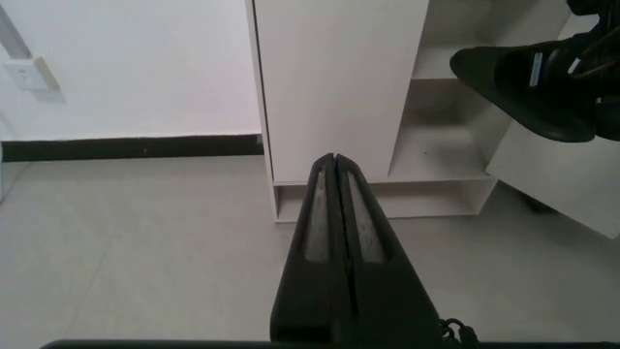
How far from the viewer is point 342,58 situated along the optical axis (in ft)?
1.256

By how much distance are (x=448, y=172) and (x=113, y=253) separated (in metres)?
0.604

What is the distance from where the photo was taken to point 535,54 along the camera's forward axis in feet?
0.890

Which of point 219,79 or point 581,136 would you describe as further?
point 219,79

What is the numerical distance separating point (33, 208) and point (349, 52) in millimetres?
675

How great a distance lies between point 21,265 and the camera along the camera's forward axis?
1.769ft

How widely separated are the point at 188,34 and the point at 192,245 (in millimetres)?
375

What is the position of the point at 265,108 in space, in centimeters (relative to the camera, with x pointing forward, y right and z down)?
(42.7, -5.8, -9.5)

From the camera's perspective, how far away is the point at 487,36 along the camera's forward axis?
0.532m

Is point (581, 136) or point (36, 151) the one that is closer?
point (581, 136)

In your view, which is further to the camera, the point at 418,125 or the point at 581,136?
the point at 418,125

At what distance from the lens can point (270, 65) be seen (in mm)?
382

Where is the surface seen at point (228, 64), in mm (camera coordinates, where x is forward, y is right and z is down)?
(590, -152, -214)

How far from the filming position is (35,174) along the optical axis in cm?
67.4

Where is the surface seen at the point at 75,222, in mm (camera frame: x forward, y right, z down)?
(597, -448, 84)

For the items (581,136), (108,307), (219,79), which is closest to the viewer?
(581,136)

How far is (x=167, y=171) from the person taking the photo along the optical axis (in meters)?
0.686

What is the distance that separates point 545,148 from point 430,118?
0.230 meters

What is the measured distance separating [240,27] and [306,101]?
238mm

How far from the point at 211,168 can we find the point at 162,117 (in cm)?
14.4

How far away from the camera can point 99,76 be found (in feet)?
1.928

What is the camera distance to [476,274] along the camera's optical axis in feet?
1.764

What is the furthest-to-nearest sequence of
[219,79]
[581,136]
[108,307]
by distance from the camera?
[219,79]
[108,307]
[581,136]
